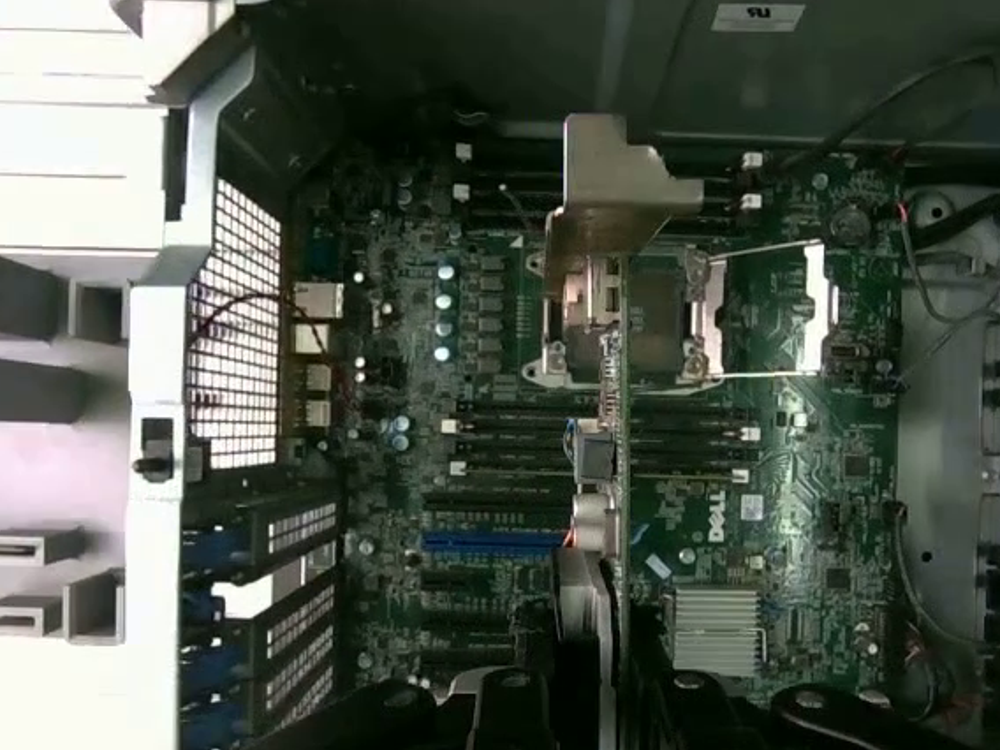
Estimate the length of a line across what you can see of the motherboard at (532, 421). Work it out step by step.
Actual size ≈ 30.0 cm
Endpoints: (292, 420), (894, 423)
Size in pixels = √((894 − 292)² + (423 − 420)²) = 602 px
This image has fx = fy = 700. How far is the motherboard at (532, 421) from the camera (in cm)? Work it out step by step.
Distance = focal length × actual size ÷ size in pixels = 700 × 30.0 ÷ 602 = 34.9 cm
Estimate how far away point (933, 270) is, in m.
0.361
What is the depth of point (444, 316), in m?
0.352
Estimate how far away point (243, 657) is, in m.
0.247
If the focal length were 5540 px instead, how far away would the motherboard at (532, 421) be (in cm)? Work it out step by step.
Distance = focal length × actual size ÷ size in pixels = 5540 × 30.0 ÷ 602 = 276.1 cm
